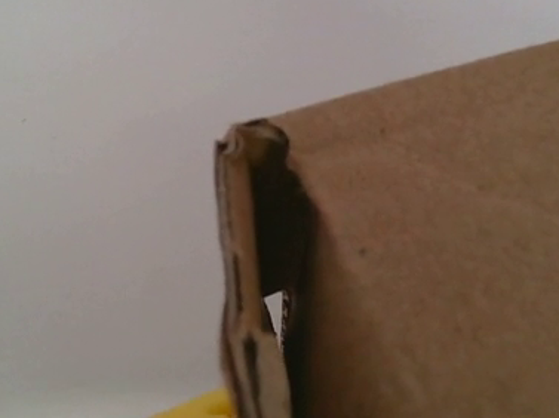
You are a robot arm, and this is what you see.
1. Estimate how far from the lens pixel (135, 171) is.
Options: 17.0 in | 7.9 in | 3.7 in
7.9 in
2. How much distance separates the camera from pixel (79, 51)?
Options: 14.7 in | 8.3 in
8.3 in
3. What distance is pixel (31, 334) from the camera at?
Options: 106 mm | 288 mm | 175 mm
175 mm
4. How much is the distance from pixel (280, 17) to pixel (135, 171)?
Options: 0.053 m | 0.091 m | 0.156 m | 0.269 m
0.091 m
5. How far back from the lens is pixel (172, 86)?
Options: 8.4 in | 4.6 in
8.4 in
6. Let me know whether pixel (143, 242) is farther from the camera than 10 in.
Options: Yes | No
No
